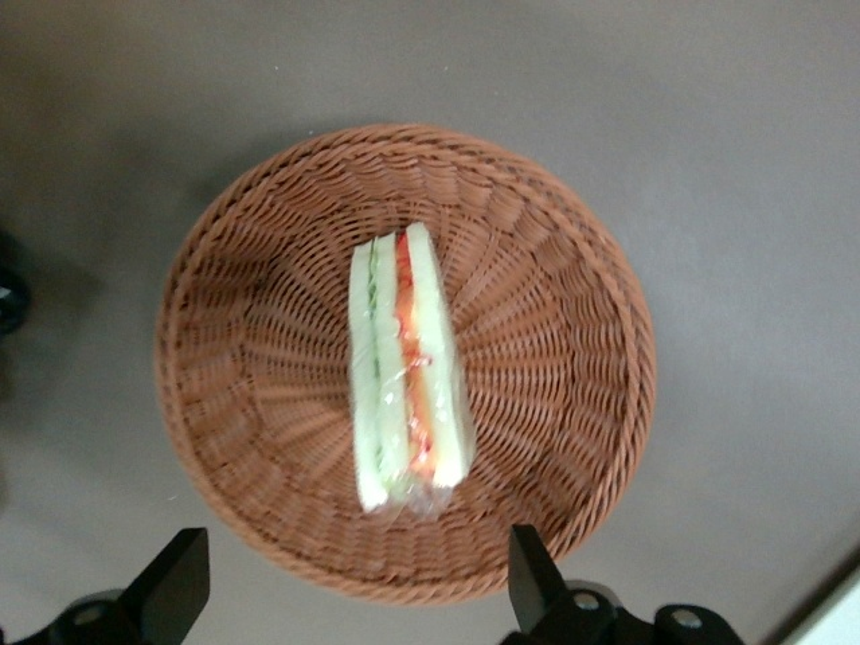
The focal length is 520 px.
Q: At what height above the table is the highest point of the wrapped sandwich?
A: about 130 millimetres
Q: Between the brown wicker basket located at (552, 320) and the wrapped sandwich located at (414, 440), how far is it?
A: about 134 millimetres
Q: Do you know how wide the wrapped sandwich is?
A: about 54 millimetres
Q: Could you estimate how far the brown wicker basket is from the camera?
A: about 326 millimetres
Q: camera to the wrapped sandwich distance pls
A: about 238 millimetres
